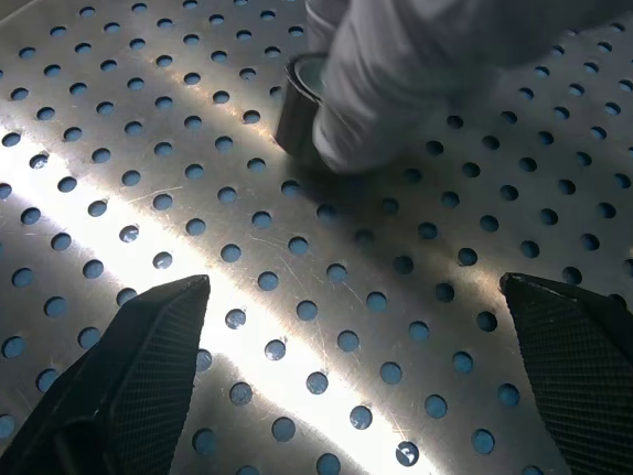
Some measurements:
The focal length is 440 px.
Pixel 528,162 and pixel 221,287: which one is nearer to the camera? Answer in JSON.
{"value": "pixel 221,287"}
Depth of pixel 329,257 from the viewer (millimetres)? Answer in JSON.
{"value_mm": 140}
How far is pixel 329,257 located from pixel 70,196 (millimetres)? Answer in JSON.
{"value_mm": 89}
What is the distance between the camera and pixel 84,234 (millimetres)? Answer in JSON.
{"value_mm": 137}
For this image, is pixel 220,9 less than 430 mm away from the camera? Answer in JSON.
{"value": true}
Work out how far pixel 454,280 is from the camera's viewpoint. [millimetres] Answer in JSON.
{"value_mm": 141}
